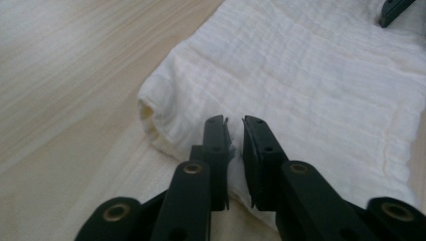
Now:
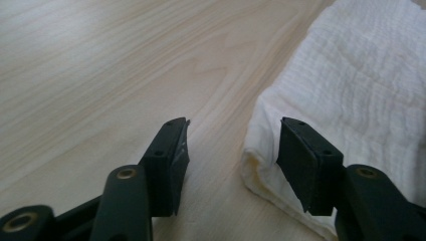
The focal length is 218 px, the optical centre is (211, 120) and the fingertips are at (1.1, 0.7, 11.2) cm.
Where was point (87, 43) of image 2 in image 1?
[62, 30]
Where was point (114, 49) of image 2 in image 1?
[90, 34]
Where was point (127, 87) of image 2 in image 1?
[107, 71]
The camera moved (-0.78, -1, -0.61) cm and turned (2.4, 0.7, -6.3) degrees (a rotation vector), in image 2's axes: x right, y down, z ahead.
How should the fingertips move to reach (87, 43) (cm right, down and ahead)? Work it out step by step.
Match in image 1: (62, 30)
Lens distortion: small
Corrected for the turn = (62, 30) rotated by (-2.4, -0.7, 6.3) degrees = (71, 24)
Shift in y = 24 − 43 = -19 px
Pixels from centre = 24 − 120 = -96 px
Depth = (focal length × move down − pixels from centre × move ahead) / shift = (218 × (-1) − (-96) × (-0.61)) / (-19) = (-218 − 58.56) / (-19) = -276.56 / (-19) = 14.6 cm
Right of the camera = (x − centre x) × depth / focal length = (87 − 211) × 14.6 / 218 = -8.3 cm
Down from the camera = (y − centre y) × depth / focal length = (43 − 120) × 14.6 / 218 = -5.2 cm
From the fingertips = (right, down, depth) − fingertips = (-8.3, -5.2, 14.6) − (1.1, 0.7, 11.2) = (-9.4, -5.9, 3.4) cm
Between the fingers? no
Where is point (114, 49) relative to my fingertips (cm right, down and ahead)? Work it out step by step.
Match in image 1: (90, 34)
Lens distortion: small
Corrected for the turn = (90, 34) rotated by (-2.4, -0.7, 6.3) degrees = (98, 31)
Shift in y = 31 − 49 = -18 px
Pixels from centre = 31 − 120 = -89 px
Depth = (focal length × move down − pixels from centre × move ahead) / shift = (218 × (-1) − (-89) × (-0.61)) / (-18) = (-218 − 54.29) / (-18) = -272.29 / (-18) = 15.1 cm
Right of the camera = (x − centre x) × depth / focal length = (114 − 211) × 15.1 / 218 = -6.7 cm
Down from the camera = (y − centre y) × depth / focal length = (49 − 120) × 15.1 / 218 = -4.9 cm
From the fingertips = (right, down, depth) − fingertips = (-6.7, -4.9, 15.1) − (1.1, 0.7, 11.2) = (-7.8, -5.6, 3.9) cm
Between the fingers? no
